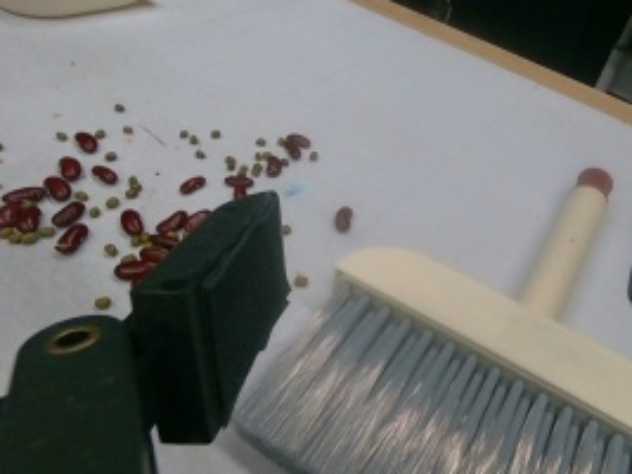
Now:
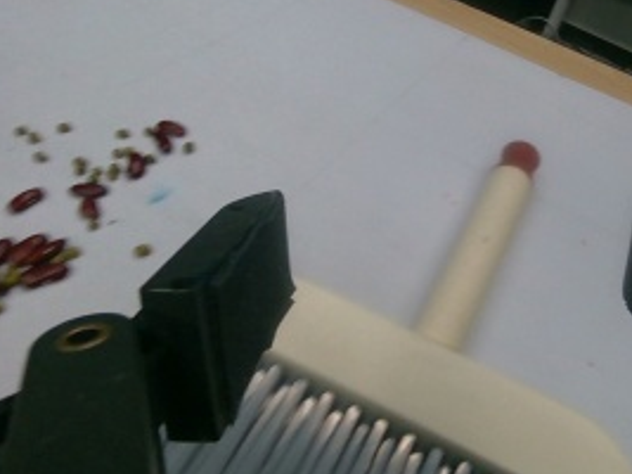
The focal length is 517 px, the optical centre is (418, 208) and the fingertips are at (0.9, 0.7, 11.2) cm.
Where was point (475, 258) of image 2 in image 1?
[564, 255]
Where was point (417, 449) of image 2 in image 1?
[527, 393]
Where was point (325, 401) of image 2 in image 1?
[447, 350]
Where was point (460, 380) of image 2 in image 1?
[563, 341]
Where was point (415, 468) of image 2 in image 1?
[526, 408]
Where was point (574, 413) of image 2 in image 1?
out of view
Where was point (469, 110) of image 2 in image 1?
[546, 142]
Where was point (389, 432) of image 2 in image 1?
[502, 379]
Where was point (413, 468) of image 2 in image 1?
[524, 408]
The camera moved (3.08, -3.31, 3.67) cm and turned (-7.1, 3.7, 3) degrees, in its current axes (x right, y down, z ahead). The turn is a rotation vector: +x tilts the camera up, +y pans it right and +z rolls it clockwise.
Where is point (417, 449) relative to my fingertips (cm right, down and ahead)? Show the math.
Match in image 1: (527, 393)
Lens distortion: small
Without the rotation = (527, 393) rotated by (7.1, -3.7, -3) degrees = (497, 317)
Disparity in y = 317 − 449 = -132 px
Pixels from centre = 317 − 208 = 109 px
Depth = (focal length × move down − pixels from centre × move ahead) ÷ disparity = (517 × (-3.31) − 109 × 3.67) ÷ (-132) = (-1711.27 − 400.03) ÷ (-132) = -2111.3 ÷ (-132) = 16.0 cm
Right of the camera = (x − centre x) × depth ÷ focal length = (417 − 418) × 16.0 ÷ 517 = 0.0 cm
Down from the camera = (y − centre y) × depth ÷ focal length = (449 − 208) × 16.0 ÷ 517 = 7.5 cm
From the fingertips = (right, down, depth) − fingertips = (0.0, 7.5, 16.0) − (0.9, 0.7, 11.2) = (-0.9, 6.8, 4.8) cm
Between the fingers? no
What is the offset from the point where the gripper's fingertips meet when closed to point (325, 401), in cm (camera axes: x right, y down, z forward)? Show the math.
Match in image 1: (447, 350)
Lens distortion: small
Without the rotation = (447, 350) rotated by (7.1, -3.7, -3) degrees = (419, 282)
Disparity in y = 282 − 401 = -119 px
Pixels from centre = 282 − 208 = 74 px
Depth = (focal length × move down − pixels from centre × move ahead) ÷ disparity = (517 × (-3.31) − 74 × 3.67) ÷ (-119) = (-1711.27 − 271.58) ÷ (-119) = -1982.85 ÷ (-119) = 16.7 cm
Right of the camera = (x − centre x) × depth ÷ focal length = (325 − 418) × 16.7 ÷ 517 = -3.0 cm
Down from the camera = (y − centre y) × depth ÷ focal length = (401 − 208) × 16.7 ÷ 517 = 6.2 cm
From the fingertips = (right, down, depth) − fingertips = (-3.0, 6.2, 16.7) − (0.9, 0.7, 11.2) = (-3.9, 5.5, 5.5) cm
Between the fingers? no
